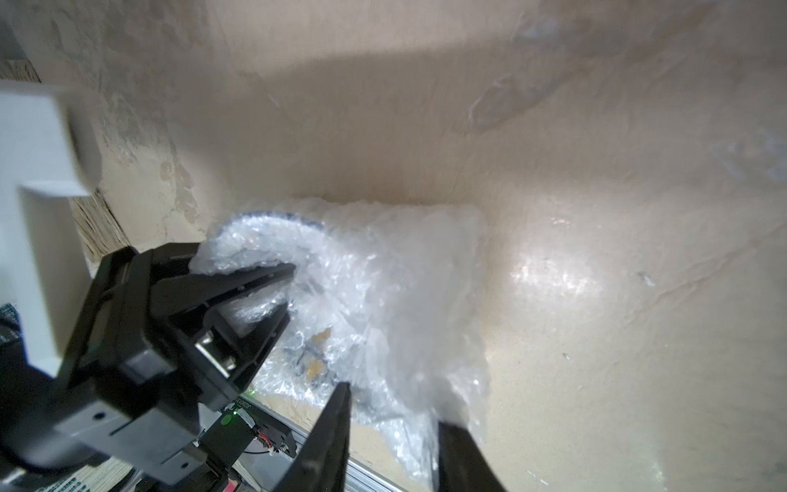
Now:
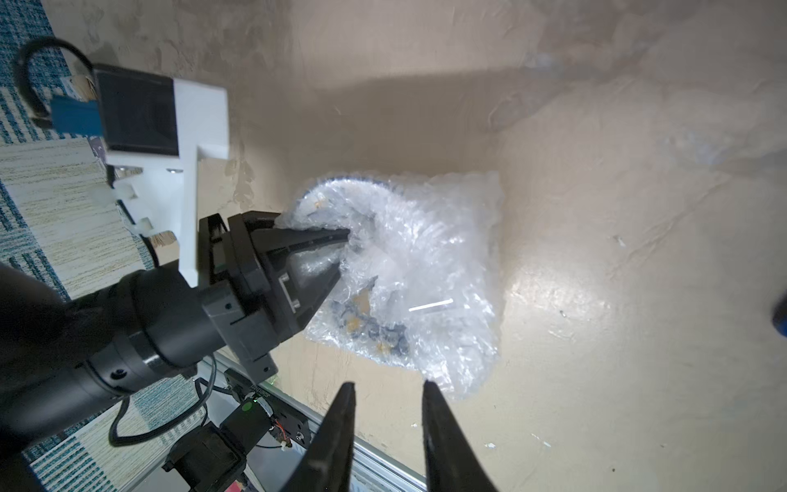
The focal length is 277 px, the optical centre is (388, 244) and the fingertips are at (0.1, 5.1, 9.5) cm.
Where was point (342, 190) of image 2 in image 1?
[266, 228]
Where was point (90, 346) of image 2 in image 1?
out of view
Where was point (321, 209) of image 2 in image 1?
[248, 247]
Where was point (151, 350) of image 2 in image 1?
[10, 466]
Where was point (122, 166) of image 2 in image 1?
out of view
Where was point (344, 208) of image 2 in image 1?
[277, 247]
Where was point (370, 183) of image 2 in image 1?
[298, 223]
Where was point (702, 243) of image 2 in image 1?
[764, 288]
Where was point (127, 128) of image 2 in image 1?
out of view
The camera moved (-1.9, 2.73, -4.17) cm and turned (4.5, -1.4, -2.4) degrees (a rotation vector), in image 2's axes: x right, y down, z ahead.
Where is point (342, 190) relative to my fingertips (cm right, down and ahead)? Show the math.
Match in image 1: (266, 228)
Lens distortion: small
Without the rotation = (266, 228) rotated by (-4.5, 1.4, 2.4) degrees = (275, 245)
Shift in x = 275 - 342 = -67 px
Pixels from centre = 275 - 388 = -113 px
Depth = (focal length · move right - pixels from centre · move ahead) / shift = (277 · (-1.9) - (-113) · (-4.17)) / (-67) = (-526.3 - 471.21) / (-67) = -997.51 / (-67) = 14.9 cm
Right of the camera ≈ -2.5 cm
Down from the camera ≈ -2.7 cm
From the fingertips = (right, down, depth) - fingertips = (-2.5, -2.7, 14.9) - (0.1, 5.1, 9.5) = (-2.6, -7.8, 5.4) cm
Between the fingers? no
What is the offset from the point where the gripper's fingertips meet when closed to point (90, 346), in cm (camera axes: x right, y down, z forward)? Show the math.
Match in image 1: out of view, so can't triangulate
Depth by eye ≈ 13.5 cm
Right of the camera ≈ -14.6 cm
Down from the camera ≈ 4.7 cm
From the fingertips = (right, down, depth) - fingertips = (-14.6, 4.7, 13.5) - (0.1, 5.1, 9.5) = (-14.7, -0.4, 4.0) cm
Between the fingers? no
